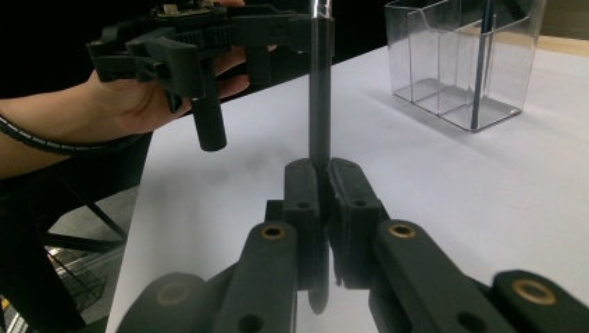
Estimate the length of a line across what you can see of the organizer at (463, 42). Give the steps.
True size ≈ 12.8 cm
Edge pixels: (389, 65), (531, 65)
Size in pixels = 531 - 389 = 142 px
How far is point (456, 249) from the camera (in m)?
0.179
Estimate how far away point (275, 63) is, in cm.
66.5
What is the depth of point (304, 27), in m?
0.200
